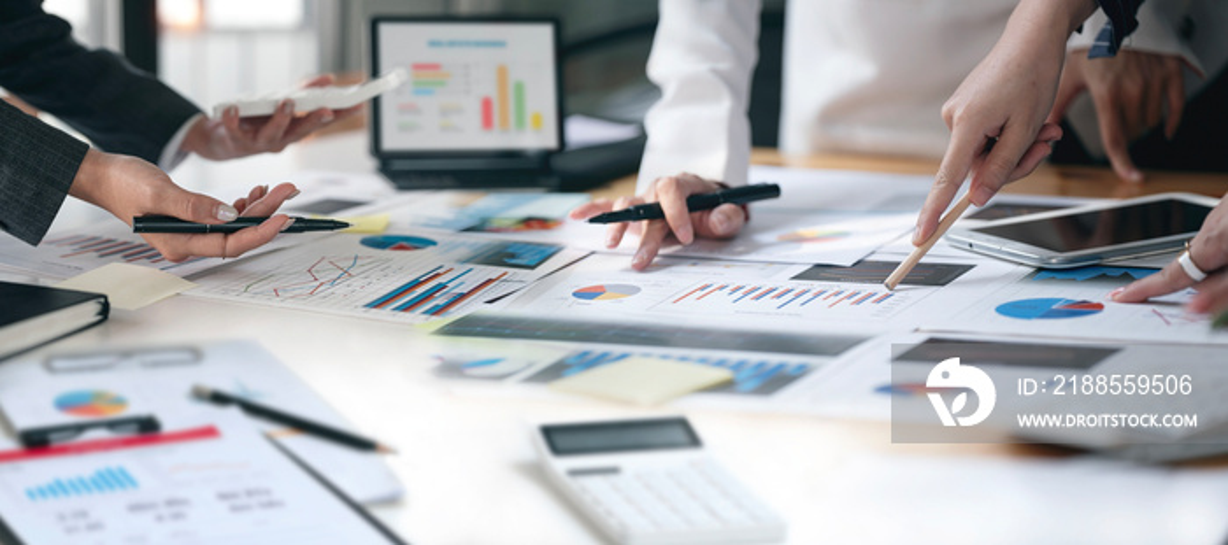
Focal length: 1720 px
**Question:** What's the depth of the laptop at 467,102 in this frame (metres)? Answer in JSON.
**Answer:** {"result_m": 1.71}

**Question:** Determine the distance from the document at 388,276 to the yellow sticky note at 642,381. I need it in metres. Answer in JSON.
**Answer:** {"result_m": 0.30}

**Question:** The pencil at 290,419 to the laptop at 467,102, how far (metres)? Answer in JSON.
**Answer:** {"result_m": 0.80}

